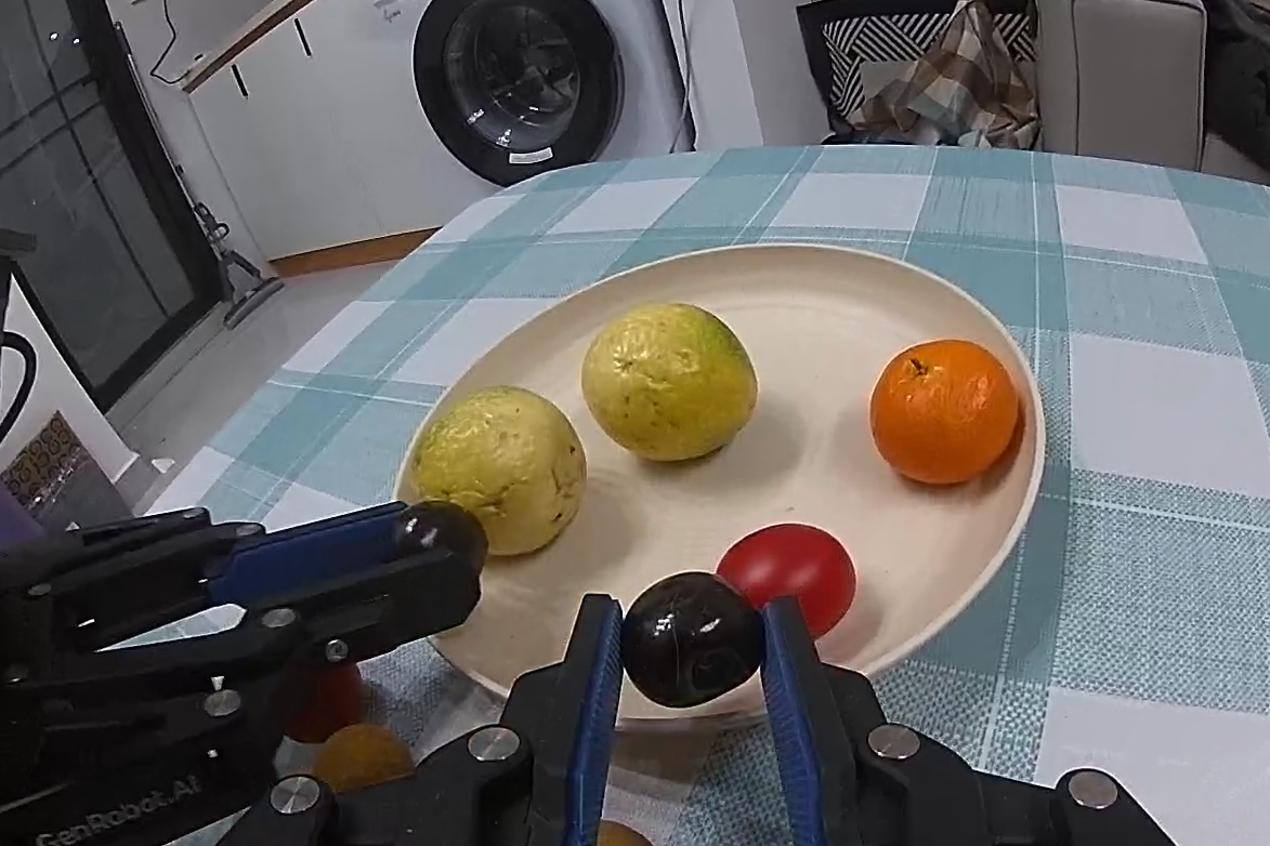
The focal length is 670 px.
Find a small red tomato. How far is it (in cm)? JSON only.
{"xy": [794, 576], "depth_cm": 14.0}
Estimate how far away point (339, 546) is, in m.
0.150
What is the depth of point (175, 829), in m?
0.066
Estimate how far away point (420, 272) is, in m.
0.407
